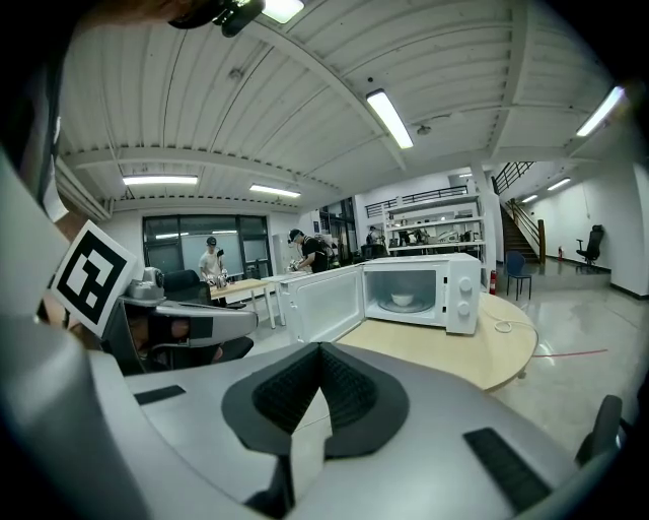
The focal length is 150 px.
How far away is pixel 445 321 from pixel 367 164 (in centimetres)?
356.1

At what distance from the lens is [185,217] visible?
3256 millimetres

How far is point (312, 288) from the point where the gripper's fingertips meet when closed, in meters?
0.37

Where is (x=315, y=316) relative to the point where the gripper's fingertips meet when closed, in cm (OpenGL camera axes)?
(-1.0, -10.7, -37.7)

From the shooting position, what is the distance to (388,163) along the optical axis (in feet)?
9.47

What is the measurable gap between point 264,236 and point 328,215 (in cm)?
246.8

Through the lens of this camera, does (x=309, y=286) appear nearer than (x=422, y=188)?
Yes

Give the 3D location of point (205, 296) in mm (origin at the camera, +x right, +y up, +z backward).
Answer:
(-1171, -295, -1327)

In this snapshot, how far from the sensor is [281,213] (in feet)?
16.87

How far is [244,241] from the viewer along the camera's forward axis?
4568 mm

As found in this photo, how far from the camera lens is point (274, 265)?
16.785 feet

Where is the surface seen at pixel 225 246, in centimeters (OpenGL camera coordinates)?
(-284.8, 61.3, -413.4)

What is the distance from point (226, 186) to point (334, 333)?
4.01 meters

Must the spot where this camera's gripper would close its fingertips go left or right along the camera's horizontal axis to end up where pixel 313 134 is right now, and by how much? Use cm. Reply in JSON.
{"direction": "left", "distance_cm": 10.8}

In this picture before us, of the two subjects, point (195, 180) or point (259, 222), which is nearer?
point (195, 180)

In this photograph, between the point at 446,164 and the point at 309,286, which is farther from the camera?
the point at 446,164

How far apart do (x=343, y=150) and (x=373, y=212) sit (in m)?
3.39

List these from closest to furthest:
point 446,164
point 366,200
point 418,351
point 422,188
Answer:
point 418,351 → point 446,164 → point 422,188 → point 366,200

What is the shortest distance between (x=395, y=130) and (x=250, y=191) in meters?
3.56

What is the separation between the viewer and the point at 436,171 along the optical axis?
8.434ft

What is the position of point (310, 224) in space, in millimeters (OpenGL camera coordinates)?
(-399, 1590, -5715)

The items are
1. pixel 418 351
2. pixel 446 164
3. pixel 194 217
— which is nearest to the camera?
pixel 418 351

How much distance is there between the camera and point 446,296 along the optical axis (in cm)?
43.8

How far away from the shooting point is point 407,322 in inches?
22.44

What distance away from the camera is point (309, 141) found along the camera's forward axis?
6.927ft

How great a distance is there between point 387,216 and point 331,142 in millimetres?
2032

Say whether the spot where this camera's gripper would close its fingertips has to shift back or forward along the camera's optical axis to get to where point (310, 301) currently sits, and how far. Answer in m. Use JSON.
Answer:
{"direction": "forward", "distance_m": 0.362}
